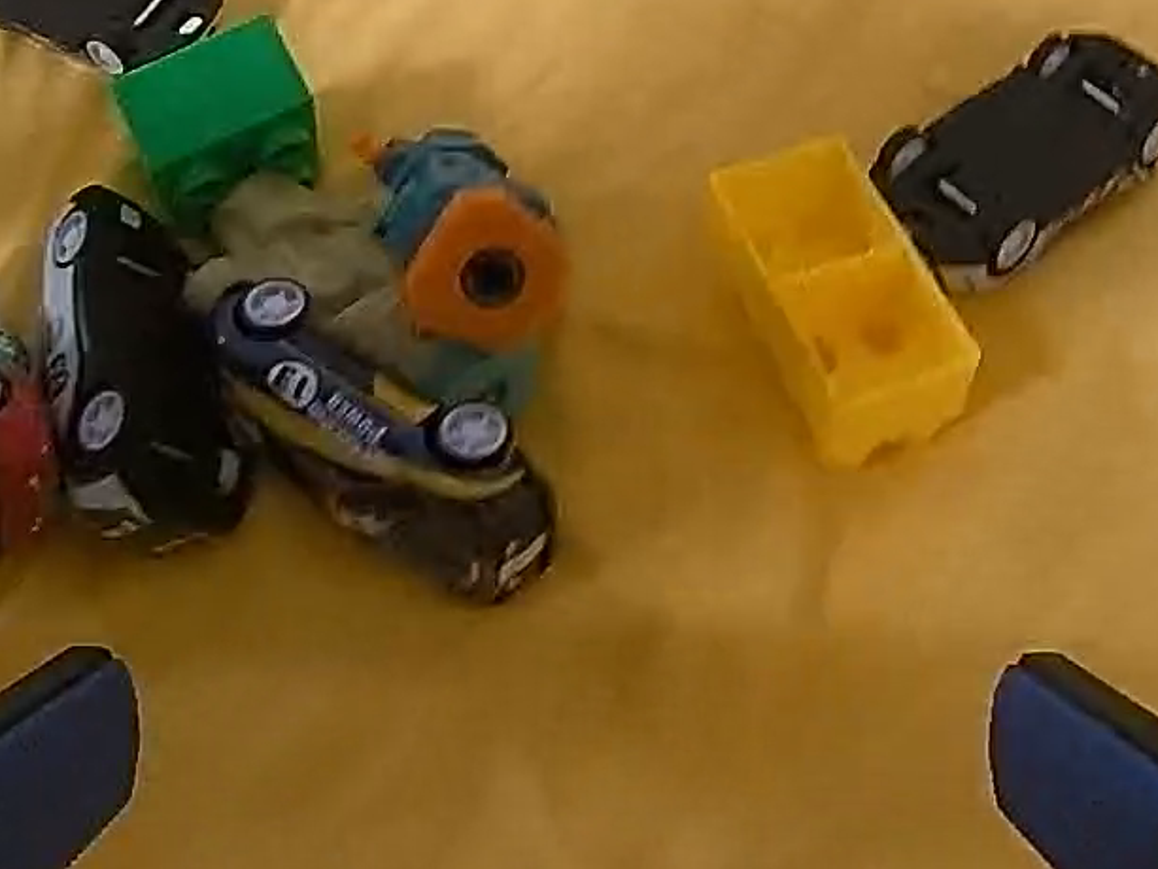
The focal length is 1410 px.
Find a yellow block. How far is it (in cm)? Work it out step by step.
Position in the image: (845, 295)
Endpoints: (759, 338), (919, 256)
Apparent span = √((919 − 759)² + (338 − 256)²) = 180 px
Actual span ≈ 2.6 cm
Distance from the camera = focal length × actual span / apparent span = 1410 × 2.6 / 180 = 20.4 cm
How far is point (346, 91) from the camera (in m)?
0.250
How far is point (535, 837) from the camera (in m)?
0.180
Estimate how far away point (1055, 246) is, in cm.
21.8
